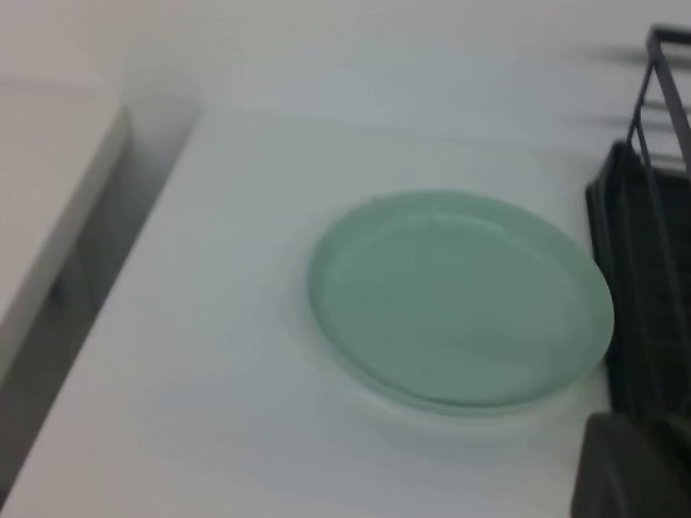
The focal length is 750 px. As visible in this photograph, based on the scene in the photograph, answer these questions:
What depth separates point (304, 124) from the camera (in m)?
0.631

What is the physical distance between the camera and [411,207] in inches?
21.67

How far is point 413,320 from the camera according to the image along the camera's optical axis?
1.556 ft

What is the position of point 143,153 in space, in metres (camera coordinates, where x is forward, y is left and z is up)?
(0.674, 0.177, 0.093)

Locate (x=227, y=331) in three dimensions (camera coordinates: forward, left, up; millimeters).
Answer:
(461, 72, -44)

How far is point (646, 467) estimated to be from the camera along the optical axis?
0.295 feet

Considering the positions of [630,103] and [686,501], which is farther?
[630,103]

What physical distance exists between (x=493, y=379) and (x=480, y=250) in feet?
0.373

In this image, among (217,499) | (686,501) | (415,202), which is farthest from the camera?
(415,202)

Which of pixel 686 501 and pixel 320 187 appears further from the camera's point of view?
pixel 320 187

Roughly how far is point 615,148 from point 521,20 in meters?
0.114

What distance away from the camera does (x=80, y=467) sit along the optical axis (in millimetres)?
388

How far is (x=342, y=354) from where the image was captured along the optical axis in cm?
44.0

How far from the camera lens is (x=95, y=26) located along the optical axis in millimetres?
595

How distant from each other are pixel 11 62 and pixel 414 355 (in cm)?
41.8

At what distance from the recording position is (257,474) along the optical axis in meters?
0.390

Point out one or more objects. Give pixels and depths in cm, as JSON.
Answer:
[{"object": "plate", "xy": [458, 299], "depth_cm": 49.0}]

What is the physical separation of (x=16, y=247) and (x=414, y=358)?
274 mm
